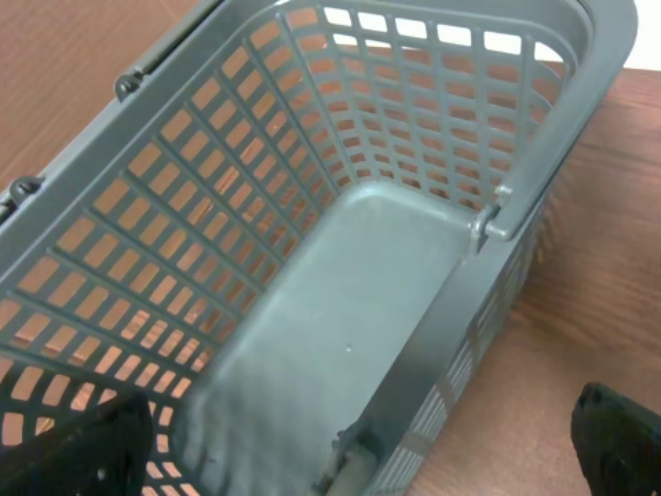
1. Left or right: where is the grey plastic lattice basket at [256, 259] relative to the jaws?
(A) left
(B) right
(A)
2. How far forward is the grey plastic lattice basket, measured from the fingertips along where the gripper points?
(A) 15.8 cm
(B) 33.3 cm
(B)
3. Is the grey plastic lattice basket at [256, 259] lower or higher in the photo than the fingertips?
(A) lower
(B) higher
(B)
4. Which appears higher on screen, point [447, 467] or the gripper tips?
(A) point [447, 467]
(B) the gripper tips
(B)
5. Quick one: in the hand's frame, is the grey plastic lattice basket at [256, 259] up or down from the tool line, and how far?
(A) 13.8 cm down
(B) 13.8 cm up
(A)
